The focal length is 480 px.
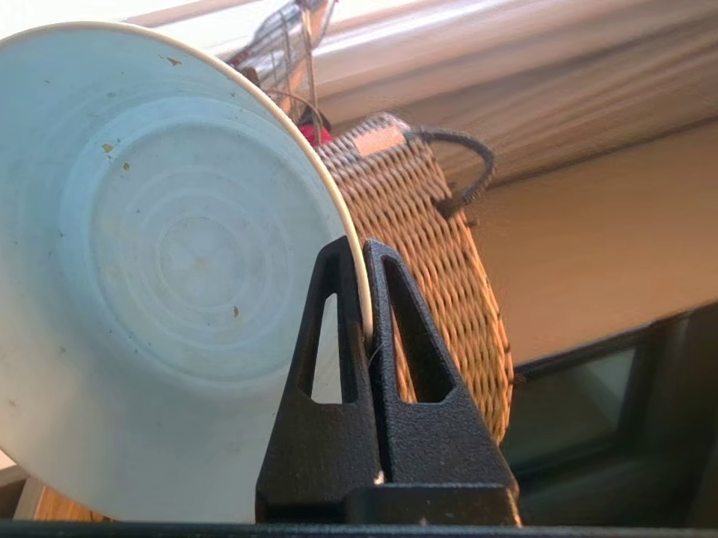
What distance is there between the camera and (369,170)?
0.50 metres

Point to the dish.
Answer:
[140, 262]

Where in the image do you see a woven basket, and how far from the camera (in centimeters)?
[431,246], 47.1 centimeters

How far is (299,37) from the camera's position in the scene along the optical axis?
89.9 centimetres

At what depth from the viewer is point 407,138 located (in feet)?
1.67

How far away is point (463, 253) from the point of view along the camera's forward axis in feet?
1.57

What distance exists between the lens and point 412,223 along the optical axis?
1.552 feet

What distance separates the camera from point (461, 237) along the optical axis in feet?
1.54
